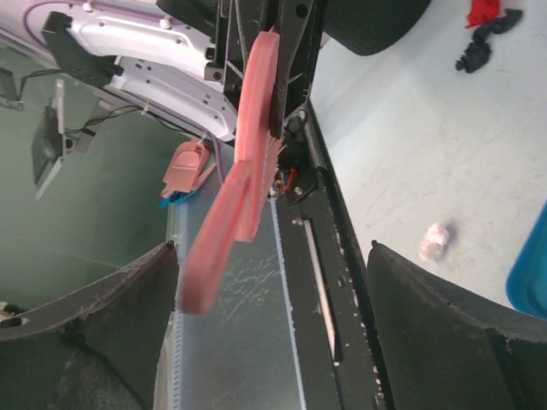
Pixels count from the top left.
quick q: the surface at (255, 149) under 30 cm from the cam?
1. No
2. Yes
2
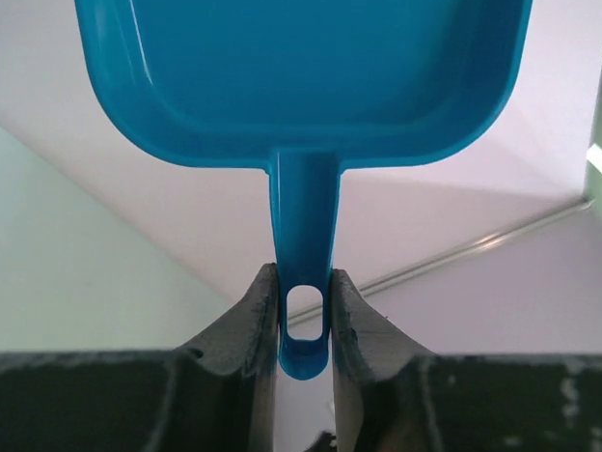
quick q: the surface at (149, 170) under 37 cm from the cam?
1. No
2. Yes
1
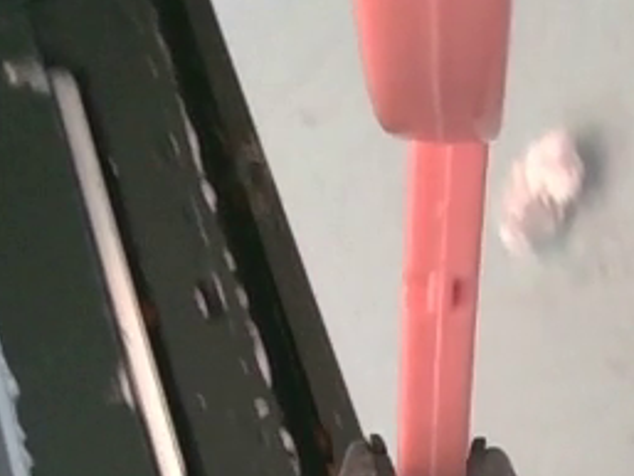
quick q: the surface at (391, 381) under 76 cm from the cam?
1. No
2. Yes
2
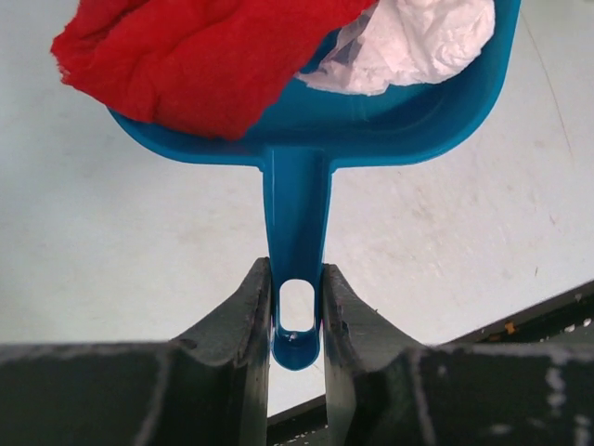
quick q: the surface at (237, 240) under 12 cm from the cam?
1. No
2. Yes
1
